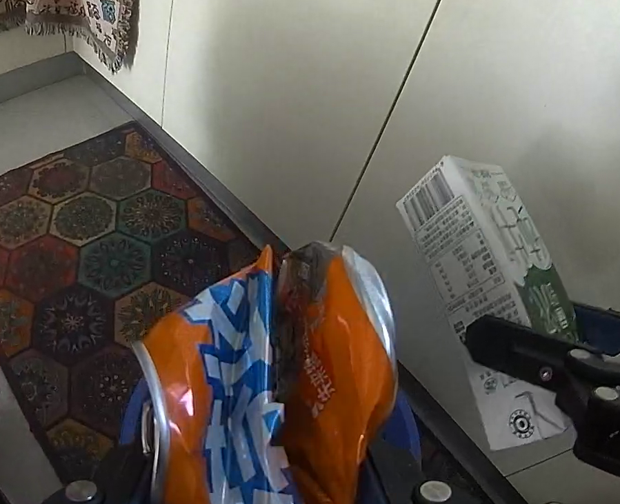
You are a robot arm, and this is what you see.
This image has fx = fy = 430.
The camera sees point (216, 69) at a depth of 0.584 m.
Along the camera's viewing axis, point (38, 473) is 0.410 m out.
The scene depth at point (570, 243) is 0.345 m.
Looking at point (523, 56) and point (503, 399), what sits nearer the lens is point (503, 399).
From where the picture was taken, point (505, 370) is about 0.130 m away.
Going straight from point (499, 401) to point (523, 56) covers 0.301 m.
The camera sees point (499, 401) at a depth of 0.142 m.
